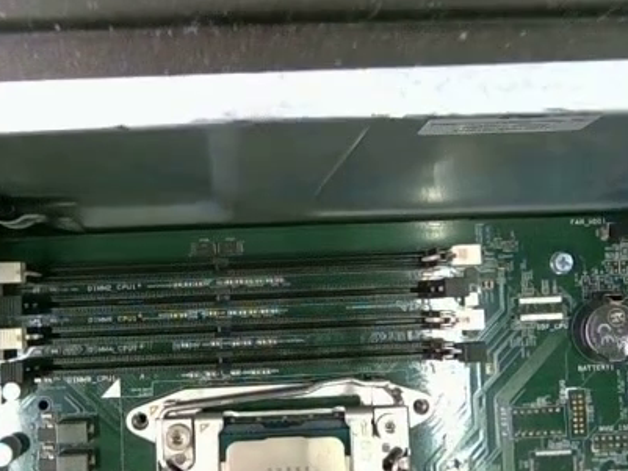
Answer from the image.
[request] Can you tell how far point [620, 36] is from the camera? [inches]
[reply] About 2.7 in
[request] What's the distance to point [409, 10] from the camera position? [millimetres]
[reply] About 64 mm
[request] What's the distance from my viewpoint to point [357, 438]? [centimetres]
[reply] About 20.0 cm
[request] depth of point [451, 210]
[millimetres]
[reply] About 209 mm
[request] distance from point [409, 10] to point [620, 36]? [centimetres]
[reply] About 2.2 cm
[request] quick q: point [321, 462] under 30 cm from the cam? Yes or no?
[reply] Yes
